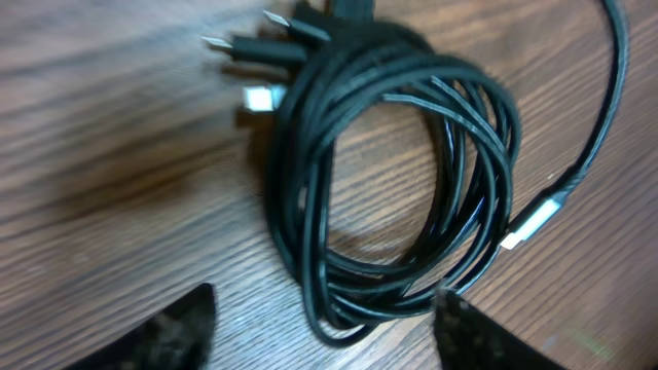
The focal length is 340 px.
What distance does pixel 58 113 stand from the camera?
0.108 meters

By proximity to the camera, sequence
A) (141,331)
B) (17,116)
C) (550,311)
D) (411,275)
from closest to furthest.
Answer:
(141,331) → (17,116) → (411,275) → (550,311)

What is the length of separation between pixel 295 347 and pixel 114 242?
0.300 ft

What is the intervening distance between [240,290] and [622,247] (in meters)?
0.261

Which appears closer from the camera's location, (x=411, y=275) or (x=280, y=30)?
(x=280, y=30)

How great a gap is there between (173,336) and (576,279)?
0.829 feet

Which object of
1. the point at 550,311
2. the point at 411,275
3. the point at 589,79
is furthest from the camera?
the point at 550,311

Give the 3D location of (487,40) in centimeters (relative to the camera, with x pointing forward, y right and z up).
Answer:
(15.8, 7.5, 6.9)

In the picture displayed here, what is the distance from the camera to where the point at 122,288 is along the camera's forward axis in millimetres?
125

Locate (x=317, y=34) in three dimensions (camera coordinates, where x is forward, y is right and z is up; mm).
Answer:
(108, -4, 49)

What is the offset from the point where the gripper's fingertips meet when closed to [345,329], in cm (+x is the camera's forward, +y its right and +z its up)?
(4.5, 0.8, -2.7)

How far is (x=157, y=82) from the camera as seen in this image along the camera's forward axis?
11.5 cm

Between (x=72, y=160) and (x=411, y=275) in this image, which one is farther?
(x=411, y=275)

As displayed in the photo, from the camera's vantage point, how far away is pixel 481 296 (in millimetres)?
194

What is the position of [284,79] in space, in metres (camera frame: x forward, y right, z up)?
(0.129, -0.018, 0.041)

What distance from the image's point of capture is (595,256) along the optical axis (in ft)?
0.736

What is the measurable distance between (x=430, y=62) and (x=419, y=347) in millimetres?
152

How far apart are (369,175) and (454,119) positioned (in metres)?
0.045

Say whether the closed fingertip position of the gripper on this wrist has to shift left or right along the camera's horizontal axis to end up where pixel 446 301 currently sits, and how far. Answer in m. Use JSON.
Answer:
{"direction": "right", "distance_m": 0.031}

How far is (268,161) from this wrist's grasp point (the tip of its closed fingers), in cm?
5.5

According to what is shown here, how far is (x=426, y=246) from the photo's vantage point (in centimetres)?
16.3

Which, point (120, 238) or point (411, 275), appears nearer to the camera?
point (120, 238)

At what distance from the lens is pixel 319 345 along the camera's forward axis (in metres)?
0.161

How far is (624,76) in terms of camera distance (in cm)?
19.6

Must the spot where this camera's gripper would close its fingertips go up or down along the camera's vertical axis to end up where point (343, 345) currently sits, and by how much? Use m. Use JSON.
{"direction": "down", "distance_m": 0.039}

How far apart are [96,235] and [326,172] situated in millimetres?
86

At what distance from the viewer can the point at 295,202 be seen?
10.9 centimetres
